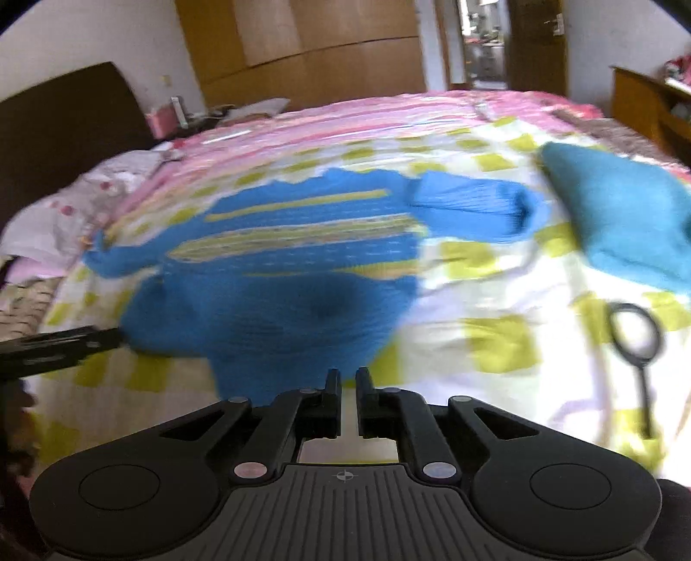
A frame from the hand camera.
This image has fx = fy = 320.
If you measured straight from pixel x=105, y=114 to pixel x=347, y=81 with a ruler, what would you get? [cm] Just about 165 cm.
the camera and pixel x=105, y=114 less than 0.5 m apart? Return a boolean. false
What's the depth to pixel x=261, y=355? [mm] It's roughly 272 mm from the lens.
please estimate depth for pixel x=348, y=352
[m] It's about 0.26 m away.
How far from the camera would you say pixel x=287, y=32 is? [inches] Its depth is about 66 in.
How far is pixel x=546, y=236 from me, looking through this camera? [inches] Estimated at 12 in.
